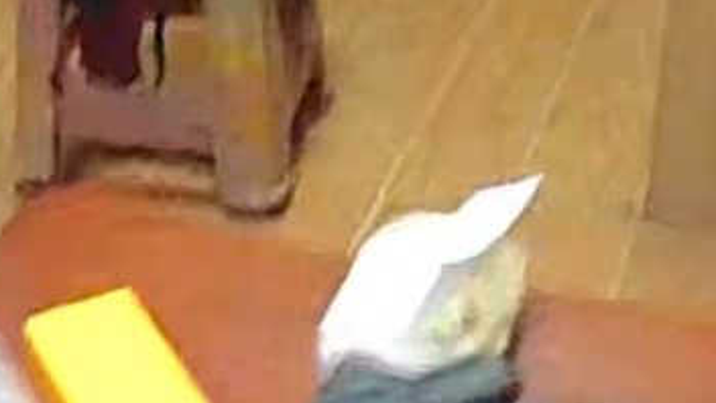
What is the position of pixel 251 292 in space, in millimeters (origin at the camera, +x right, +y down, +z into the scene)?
(-100, 85, 1496)

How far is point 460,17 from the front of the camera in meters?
2.43

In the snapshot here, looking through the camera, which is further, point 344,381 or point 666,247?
point 666,247

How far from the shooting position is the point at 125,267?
1.47 metres

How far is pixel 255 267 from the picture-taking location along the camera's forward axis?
62.66 inches

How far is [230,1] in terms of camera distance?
1.87 metres

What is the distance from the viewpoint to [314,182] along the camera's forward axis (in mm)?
2018

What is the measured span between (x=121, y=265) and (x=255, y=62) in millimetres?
494

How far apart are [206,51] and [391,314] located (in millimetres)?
1022

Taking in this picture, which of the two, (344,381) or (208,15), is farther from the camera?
(208,15)

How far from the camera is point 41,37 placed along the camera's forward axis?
190.5 cm

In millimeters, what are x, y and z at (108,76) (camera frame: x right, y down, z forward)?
(-304, -152, 1923)

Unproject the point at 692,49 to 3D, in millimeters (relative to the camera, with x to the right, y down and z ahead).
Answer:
(355, -162, 1727)

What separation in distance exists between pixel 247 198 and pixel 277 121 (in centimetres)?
10.2

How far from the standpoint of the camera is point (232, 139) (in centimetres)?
191.1

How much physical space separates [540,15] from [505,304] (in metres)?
1.52

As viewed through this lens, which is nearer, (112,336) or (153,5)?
(112,336)

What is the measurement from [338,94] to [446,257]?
4.280ft

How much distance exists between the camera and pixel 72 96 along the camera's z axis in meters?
1.93

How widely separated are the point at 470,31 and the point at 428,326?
5.019 ft

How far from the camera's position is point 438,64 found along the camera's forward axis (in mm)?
2313
